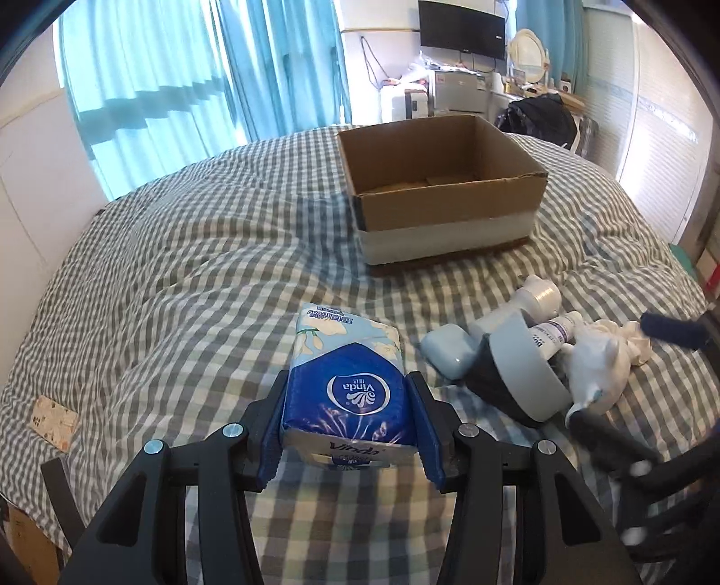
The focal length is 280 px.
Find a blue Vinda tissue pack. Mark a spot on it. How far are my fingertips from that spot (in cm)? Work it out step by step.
Where the fingertips would meet: at (348, 380), depth ≈ 13.1 cm
Blue Vinda tissue pack: at (346, 415), depth ≈ 8.8 cm
Ahead = object depth − fingertip depth = 8.8 − 13.1 = -4.3 cm
Right of the fingertips ≈ -0.1 cm
Down from the fingertips ≈ 0.1 cm
Distance = √(ahead² + right² + down²) = √((-4.3)² + (-0.1)² + 0.1²) = 4.3 cm
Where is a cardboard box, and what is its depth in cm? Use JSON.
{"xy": [453, 169], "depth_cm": 38.5}
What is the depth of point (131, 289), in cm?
29.7
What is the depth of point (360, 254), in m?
0.34
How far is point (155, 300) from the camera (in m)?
0.24
